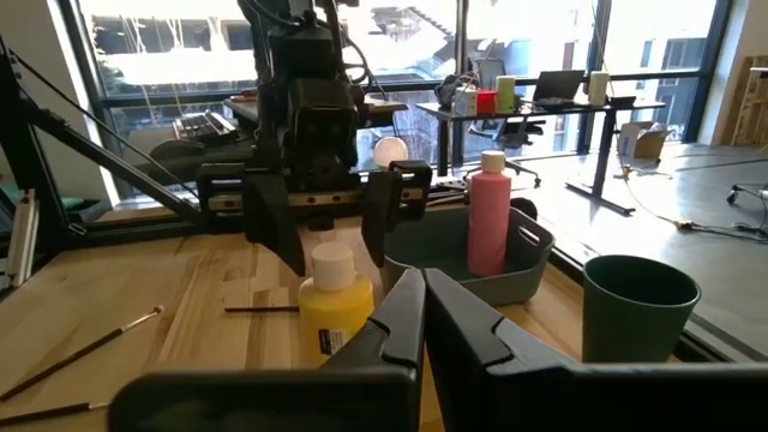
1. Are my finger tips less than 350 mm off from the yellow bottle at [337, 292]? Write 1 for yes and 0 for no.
1
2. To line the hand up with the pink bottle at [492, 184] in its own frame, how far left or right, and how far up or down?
110 mm right / 74 mm down
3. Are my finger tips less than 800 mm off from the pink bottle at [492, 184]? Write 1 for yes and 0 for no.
1
